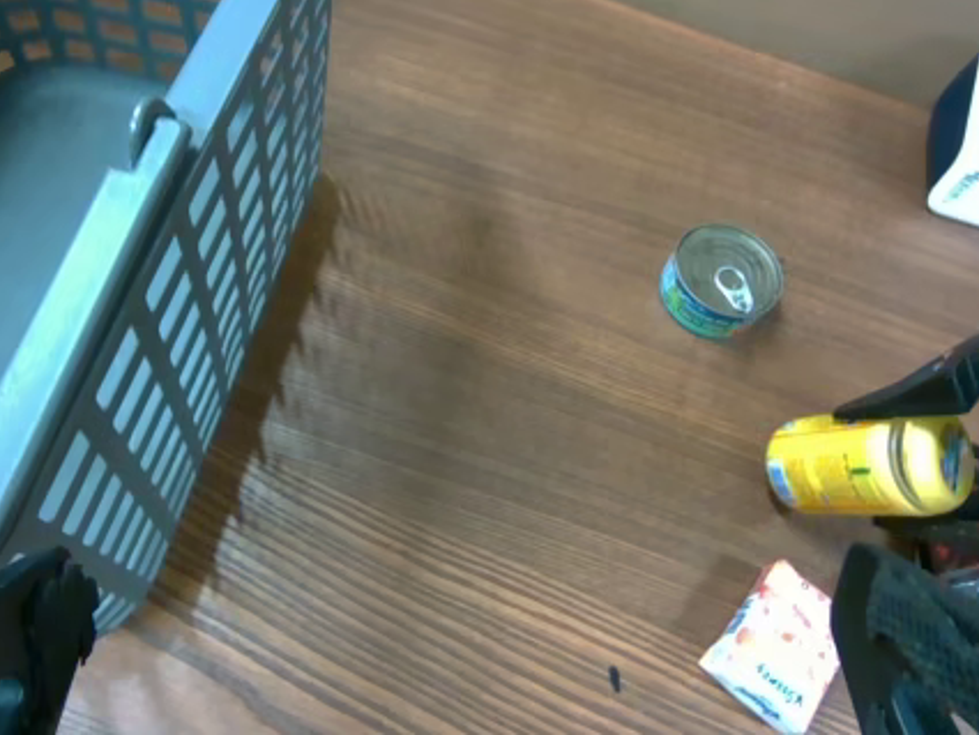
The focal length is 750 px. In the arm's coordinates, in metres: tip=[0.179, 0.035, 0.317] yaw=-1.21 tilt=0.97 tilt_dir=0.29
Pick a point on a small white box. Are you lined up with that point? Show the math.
Small white box: pixel (770, 657)
Going straight down, the gripper lands at: (389, 700)
Gap right in the image: about 0.194 m
Gap up in the image: about 0.021 m
Image right, in the arm's axes = (cos(yaw), sin(yaw)) = (cos(-1.21), sin(-1.21)) = (0.353, -0.936)
Image up, in the arm's axes = (-sin(yaw), cos(yaw)) = (0.936, 0.353)
Move = gap right * image right + gap up * image up = 0.194 * (0.353, -0.936) + 0.021 * (0.936, 0.353) = (0.088, -0.174) m
New position = tip + move = (0.179, 0.035) + (0.088, -0.174) = (0.267, -0.139) m
Distance to move = sqrt(0.088^2 + (-0.174)^2) = 0.195 m
Lined up (within 0.02 m)? 0.195 >= 0.02, so no
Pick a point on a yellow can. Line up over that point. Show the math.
Yellow can: pixel (871, 468)
Going straight down, the gripper lands at: (389, 700)
Gap right in the image: about 0.235 m
Gap up in the image: about 0.104 m
Image right, in the arm's axes = (cos(yaw), sin(yaw)) = (cos(-1.21), sin(-1.21)) = (0.353, -0.936)
Image up, in the arm's axes = (-sin(yaw), cos(yaw)) = (0.936, 0.353)
Move = gap right * image right + gap up * image up = 0.235 * (0.353, -0.936) + 0.104 * (0.936, 0.353) = (0.180, -0.183) m
New position = tip + move = (0.179, 0.035) + (0.180, -0.183) = (0.359, -0.148) m
Distance to move = sqrt(0.180^2 + (-0.183)^2) = 0.257 m
Already lined up (within 0.02 m)? 0.257 >= 0.02, so no
